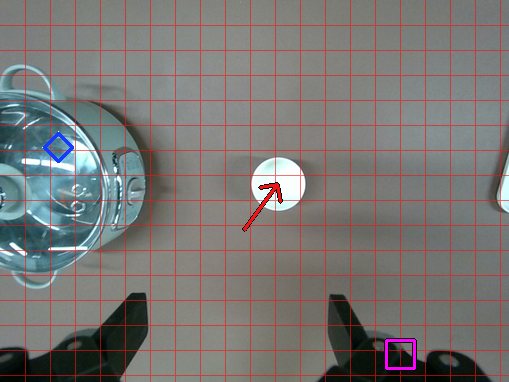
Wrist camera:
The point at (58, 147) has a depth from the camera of 457 mm.
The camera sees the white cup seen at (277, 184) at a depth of 462 mm.
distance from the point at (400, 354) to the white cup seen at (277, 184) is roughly 366 mm
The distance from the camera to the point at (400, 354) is 103 mm.
